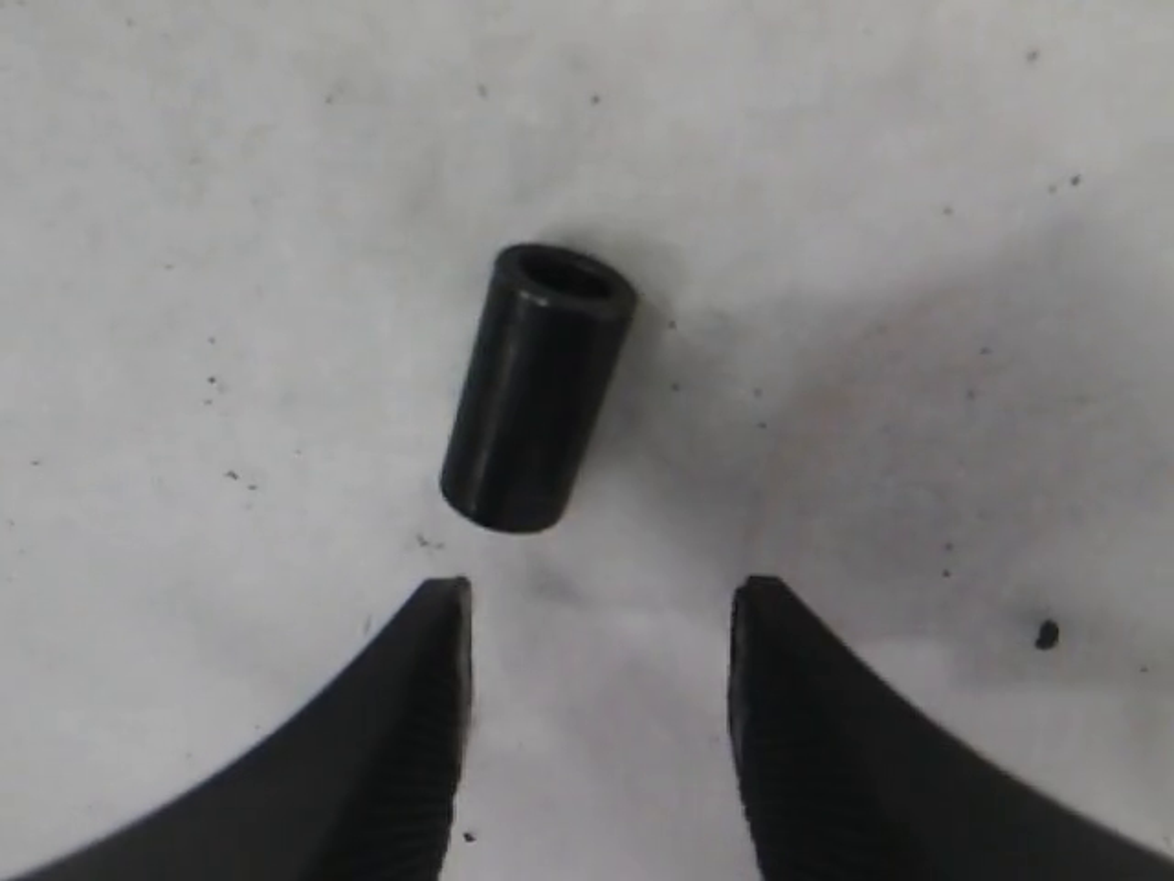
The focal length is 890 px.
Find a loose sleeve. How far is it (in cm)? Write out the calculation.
Location: (538, 390)
Opposite edges: (498, 531), (574, 251)
Apparent size = sqrt((574 - 498)^2 + (531 - 251)^2) = 290 px
Real size: about 3.9 cm
Distance from the camera = focal length * real size / apparent size = 890 * 3.9 / 290 = 12.0 cm
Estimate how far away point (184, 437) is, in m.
0.140
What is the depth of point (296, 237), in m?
0.121
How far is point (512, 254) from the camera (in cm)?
11.2
